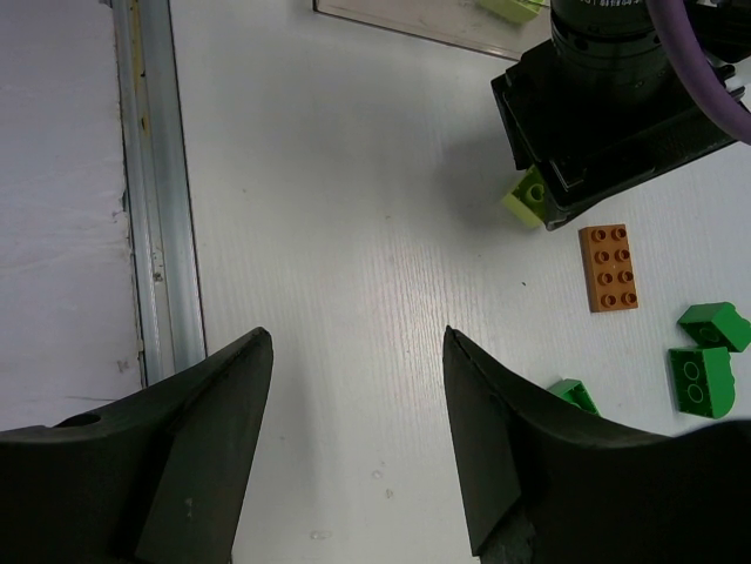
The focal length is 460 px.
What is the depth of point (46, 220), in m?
0.298
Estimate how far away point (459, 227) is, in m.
0.335
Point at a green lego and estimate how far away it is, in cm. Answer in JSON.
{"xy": [702, 375], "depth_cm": 31.6}
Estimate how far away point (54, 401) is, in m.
0.286
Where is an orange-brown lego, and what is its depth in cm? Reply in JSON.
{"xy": [611, 287], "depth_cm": 33.4}
